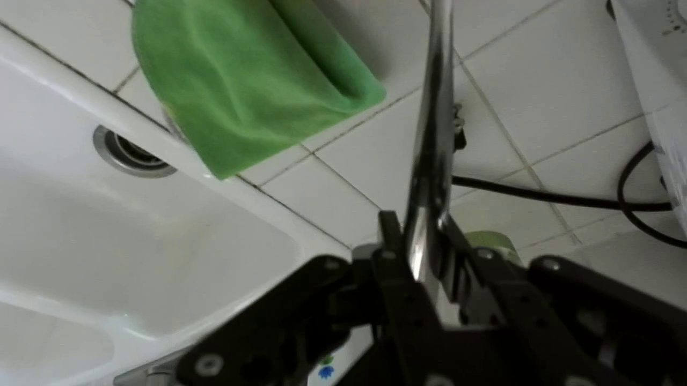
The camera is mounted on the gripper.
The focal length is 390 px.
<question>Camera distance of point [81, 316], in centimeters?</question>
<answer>Around 53 centimeters.</answer>
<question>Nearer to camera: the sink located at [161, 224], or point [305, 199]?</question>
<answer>Point [305, 199].</answer>
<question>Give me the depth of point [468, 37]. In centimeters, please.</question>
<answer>Around 21 centimeters.</answer>
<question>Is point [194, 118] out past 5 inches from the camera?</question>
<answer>Yes.</answer>
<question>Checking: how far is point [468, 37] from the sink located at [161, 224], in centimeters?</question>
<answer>Around 57 centimeters.</answer>
